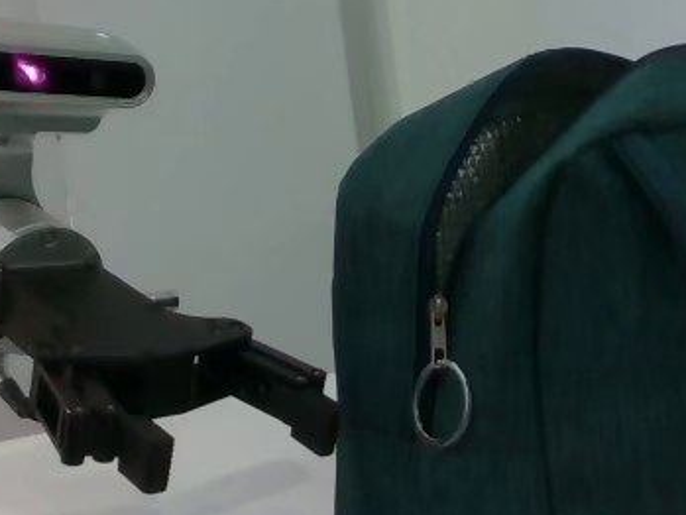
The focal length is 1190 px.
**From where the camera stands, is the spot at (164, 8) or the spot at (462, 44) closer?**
The spot at (462, 44), it seems.

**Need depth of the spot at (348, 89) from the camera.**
About 1.4 meters.

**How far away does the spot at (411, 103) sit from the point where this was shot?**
1.3 meters, roughly.

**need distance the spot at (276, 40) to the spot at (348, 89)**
Approximately 0.1 meters.

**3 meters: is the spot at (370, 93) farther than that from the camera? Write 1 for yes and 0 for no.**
0

